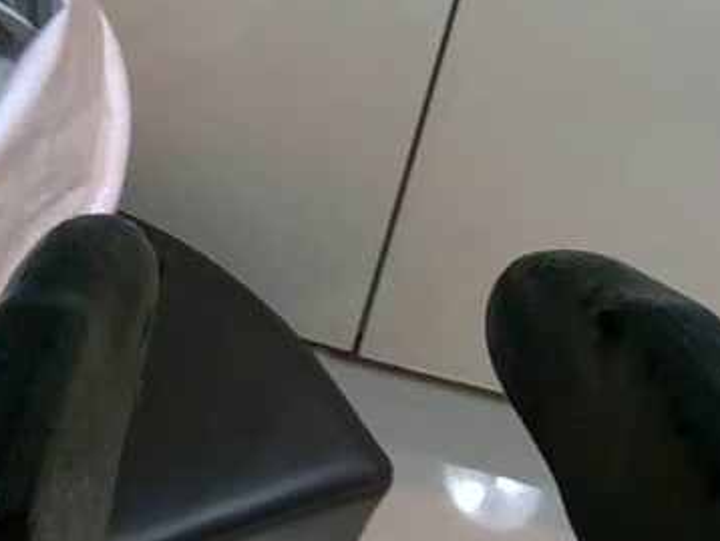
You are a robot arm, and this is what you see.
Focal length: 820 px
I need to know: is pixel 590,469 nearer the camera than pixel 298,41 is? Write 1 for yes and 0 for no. 1
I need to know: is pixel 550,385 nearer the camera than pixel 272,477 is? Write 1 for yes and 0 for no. 1
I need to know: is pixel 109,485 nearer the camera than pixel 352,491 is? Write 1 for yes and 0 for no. 1
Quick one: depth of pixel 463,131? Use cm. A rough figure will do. 56 centimeters
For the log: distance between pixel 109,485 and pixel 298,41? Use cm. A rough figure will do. 48 centimeters
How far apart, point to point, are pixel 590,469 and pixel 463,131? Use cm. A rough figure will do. 49 centimeters
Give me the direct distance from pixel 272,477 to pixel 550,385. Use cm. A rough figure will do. 43 centimeters
